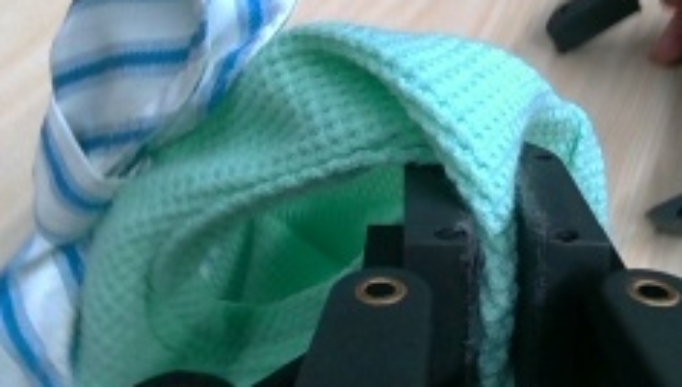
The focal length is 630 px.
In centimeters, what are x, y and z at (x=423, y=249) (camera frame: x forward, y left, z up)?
(7.7, -1.0, -0.7)

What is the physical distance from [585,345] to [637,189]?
0.590 ft

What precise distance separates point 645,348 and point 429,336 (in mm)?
21

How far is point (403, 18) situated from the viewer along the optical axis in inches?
10.49

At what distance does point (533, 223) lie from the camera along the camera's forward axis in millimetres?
79

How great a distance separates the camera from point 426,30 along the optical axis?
0.264 m

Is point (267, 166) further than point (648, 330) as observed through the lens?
Yes

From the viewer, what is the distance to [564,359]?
0.250ft

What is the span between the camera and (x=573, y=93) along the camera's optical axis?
0.837 ft

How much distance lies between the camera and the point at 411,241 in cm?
7.8

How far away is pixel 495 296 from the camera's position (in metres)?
0.084

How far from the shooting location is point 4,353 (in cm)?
15.3

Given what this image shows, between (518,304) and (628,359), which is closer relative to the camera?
(628,359)

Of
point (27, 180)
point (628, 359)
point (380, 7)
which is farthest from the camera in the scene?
point (380, 7)

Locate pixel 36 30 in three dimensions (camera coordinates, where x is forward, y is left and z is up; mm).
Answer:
(236, 108, 59)

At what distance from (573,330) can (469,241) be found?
17 mm

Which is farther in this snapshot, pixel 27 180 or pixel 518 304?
pixel 27 180

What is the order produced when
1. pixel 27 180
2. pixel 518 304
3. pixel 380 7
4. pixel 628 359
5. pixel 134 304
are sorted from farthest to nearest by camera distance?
1. pixel 380 7
2. pixel 27 180
3. pixel 134 304
4. pixel 518 304
5. pixel 628 359

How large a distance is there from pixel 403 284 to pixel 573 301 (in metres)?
0.021

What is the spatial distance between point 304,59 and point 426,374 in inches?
2.25

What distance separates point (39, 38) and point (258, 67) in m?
0.167

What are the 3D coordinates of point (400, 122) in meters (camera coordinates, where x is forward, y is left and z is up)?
(0.096, -0.009, 0.011)

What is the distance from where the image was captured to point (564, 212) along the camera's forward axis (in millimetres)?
81
